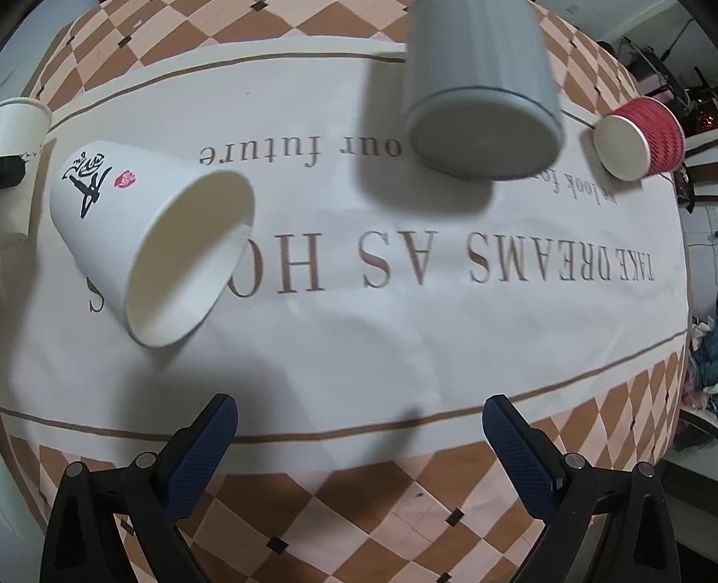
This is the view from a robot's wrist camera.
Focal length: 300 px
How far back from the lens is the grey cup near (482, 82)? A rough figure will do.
I'd say 3 in.
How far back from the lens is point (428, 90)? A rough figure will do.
I'd say 4 in.
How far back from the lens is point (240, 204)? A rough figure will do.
I'd say 4 in.
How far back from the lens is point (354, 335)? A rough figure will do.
I'd say 6 in.
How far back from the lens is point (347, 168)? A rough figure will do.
I'd say 6 in.
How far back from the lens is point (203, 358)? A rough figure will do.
I'd say 5 in.
